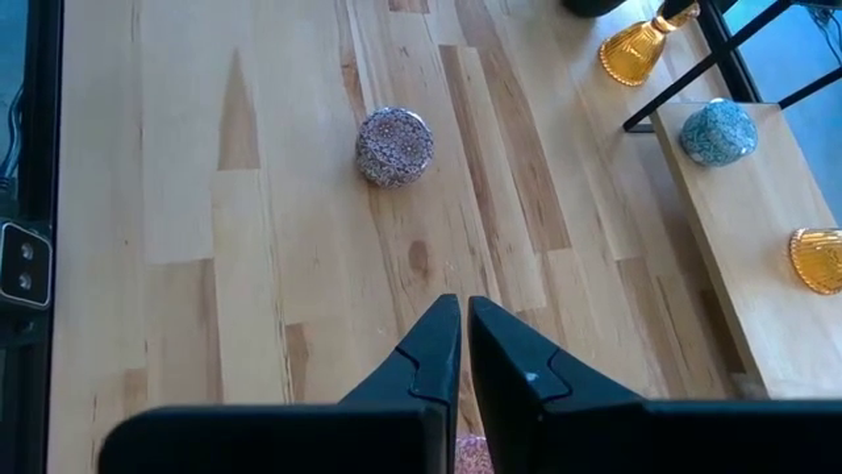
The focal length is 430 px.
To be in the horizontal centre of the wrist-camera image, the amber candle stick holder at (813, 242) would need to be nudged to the left.
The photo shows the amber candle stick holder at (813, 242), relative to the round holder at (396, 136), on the right.
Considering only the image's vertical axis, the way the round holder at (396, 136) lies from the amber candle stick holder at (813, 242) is up.
